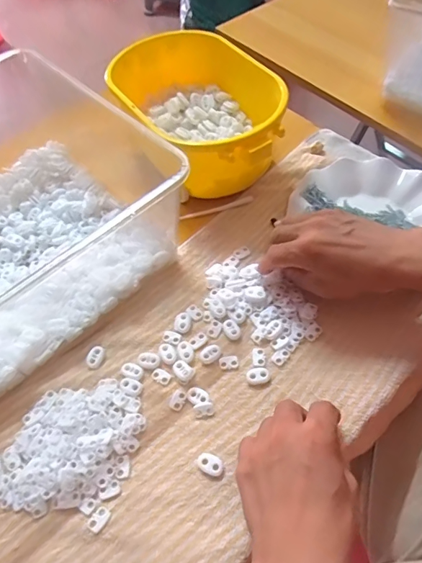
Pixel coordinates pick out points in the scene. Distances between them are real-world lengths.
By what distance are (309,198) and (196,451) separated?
30.5 cm

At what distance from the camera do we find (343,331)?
42.0 cm

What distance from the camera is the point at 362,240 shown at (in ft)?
1.204

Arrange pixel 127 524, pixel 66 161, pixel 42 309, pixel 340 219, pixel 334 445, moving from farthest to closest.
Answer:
pixel 66 161
pixel 42 309
pixel 340 219
pixel 127 524
pixel 334 445

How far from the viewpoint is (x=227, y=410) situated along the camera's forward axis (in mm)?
387

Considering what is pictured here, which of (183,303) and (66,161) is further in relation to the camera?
(66,161)

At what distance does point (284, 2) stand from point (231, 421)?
77.6 centimetres

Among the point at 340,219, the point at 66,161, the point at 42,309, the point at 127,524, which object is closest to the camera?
the point at 127,524

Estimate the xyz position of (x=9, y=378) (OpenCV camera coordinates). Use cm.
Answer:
(-18.4, 8.9, 38.3)

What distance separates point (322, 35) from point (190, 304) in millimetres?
542

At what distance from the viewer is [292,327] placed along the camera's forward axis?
0.419m

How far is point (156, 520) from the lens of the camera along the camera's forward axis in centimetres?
34.2

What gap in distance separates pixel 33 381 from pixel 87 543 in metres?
0.152

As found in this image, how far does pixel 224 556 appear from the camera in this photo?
32.6 centimetres

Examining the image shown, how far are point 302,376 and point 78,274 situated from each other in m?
0.251

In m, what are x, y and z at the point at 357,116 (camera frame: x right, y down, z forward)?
(0.218, -0.245, 0.623)

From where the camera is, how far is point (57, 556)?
1.092ft

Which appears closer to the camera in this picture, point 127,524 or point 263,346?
point 127,524

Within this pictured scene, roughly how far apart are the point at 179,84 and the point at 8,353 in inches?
16.58

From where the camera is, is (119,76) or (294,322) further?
(119,76)

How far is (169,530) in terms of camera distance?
0.337 meters

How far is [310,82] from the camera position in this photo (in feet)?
2.152

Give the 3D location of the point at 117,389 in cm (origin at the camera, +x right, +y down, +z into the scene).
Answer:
(-8.9, 10.2, 39.7)
